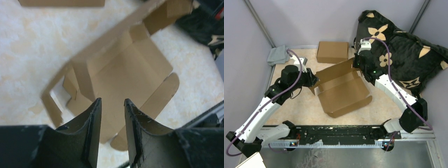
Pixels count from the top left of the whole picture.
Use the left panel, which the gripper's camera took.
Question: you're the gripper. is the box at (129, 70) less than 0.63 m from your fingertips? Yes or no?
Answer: yes

